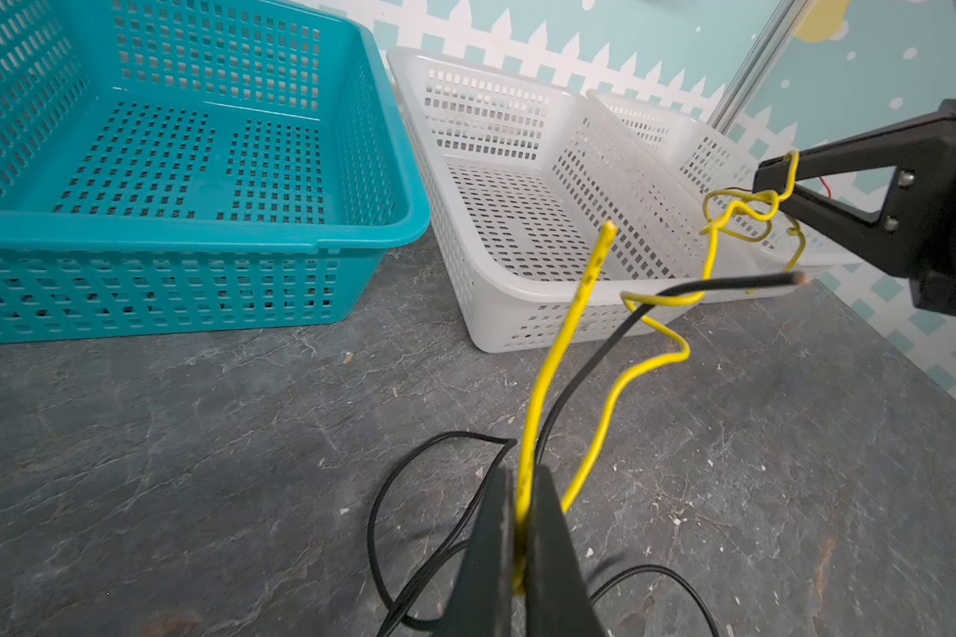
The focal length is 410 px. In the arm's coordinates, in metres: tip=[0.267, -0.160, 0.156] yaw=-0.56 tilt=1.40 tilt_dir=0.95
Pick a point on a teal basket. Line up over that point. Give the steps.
Teal basket: at (172, 177)
Going straight down, the gripper lands at: (511, 495)
Offset right in the image ~ -0.245 m
Offset up in the image ~ 0.264 m
Image right, in the arm's axes = (cos(yaw), sin(yaw)) = (cos(-0.56), sin(-0.56)) = (0.847, -0.531)
Image up, in the arm's axes = (-sin(yaw), cos(yaw)) = (0.531, 0.847)
Move = offset right * image right + offset up * image up = -0.245 * (0.847, -0.531) + 0.264 * (0.531, 0.847) = (-0.067, 0.354) m
Goal = tip + move = (0.267, -0.160) + (-0.067, 0.354) = (0.200, 0.194) m
Length of the move = sqrt((-0.067)**2 + 0.354**2) = 0.360 m
Lined up before the move (within 0.02 m)? 0.360 >= 0.02, so no
